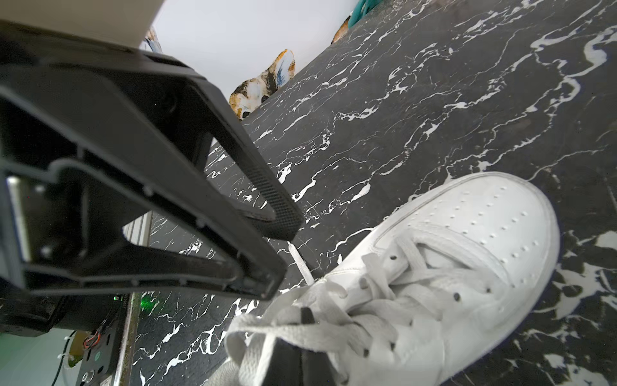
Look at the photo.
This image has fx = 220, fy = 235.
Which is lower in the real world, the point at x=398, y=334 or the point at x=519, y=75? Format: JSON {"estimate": "point at x=519, y=75"}
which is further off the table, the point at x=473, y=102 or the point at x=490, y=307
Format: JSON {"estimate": "point at x=490, y=307"}
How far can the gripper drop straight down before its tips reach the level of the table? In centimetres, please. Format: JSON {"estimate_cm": 11.3}
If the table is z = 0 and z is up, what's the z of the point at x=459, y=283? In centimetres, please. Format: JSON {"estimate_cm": 7.7}
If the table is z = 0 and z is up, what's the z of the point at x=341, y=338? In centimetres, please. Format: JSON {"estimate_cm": 10.2}
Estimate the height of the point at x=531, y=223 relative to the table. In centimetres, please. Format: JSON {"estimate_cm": 5.3}
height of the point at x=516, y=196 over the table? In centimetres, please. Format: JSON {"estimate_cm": 5.3}
